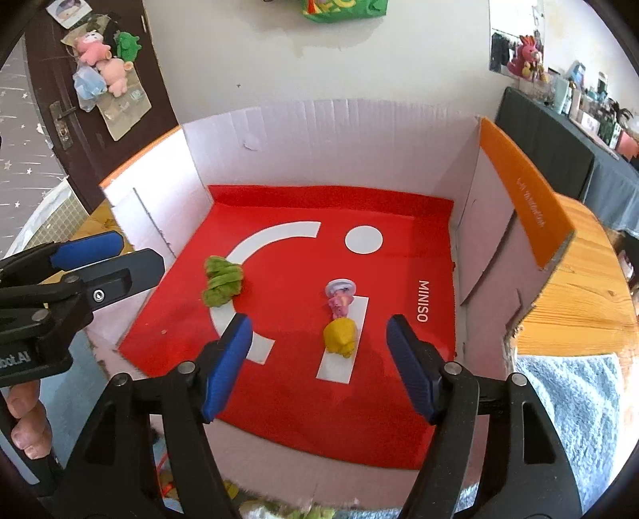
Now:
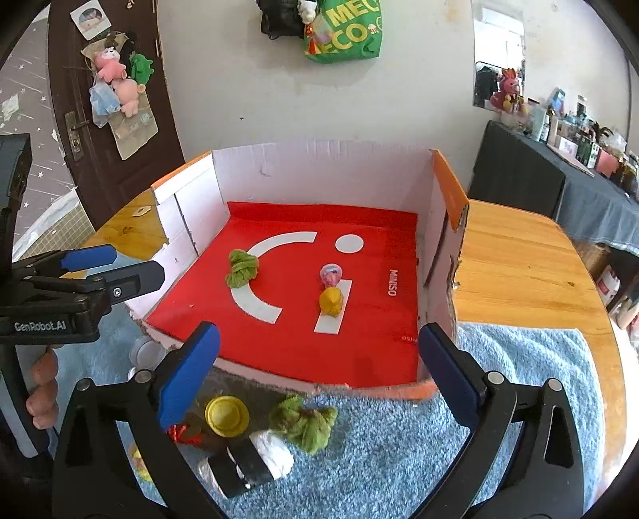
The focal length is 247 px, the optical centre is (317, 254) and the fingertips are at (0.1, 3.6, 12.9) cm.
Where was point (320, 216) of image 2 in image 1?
[325, 201]
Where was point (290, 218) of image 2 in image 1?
[287, 204]
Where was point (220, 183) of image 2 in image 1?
[197, 162]
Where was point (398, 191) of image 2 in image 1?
[430, 169]
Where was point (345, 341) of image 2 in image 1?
[359, 393]
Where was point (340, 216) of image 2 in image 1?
[351, 202]
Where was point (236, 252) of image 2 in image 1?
[212, 261]
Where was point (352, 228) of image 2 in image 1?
[366, 217]
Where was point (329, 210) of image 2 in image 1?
[336, 193]
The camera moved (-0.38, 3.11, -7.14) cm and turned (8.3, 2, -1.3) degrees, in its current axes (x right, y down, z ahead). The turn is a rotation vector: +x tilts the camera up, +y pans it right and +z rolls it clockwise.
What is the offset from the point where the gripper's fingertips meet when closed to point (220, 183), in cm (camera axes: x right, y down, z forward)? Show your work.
Same point in image 1: (197, 162)
Lens distortion: too large to triangulate
Depth ≈ 31.5 cm
Right of the camera ≈ -13.6 cm
Down from the camera ≈ -10.0 cm
Offset = (right, down, depth) - fingertips = (-13.6, -10.0, 31.5) - (0.1, 3.6, 12.9) = (-13.7, -13.6, 18.6) cm
Would the fingertips close on that exact spot? no
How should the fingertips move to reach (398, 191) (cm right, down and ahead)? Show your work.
Same point in image 1: (430, 169)
Lens distortion: too large to triangulate
Depth ≈ 26.1 cm
Right of the camera ≈ 9.1 cm
Down from the camera ≈ -7.2 cm
Offset = (right, down, depth) - fingertips = (9.1, -7.2, 26.1) - (0.1, 3.6, 12.9) = (9.0, -10.8, 13.2) cm
Would the fingertips close on that exact spot? no
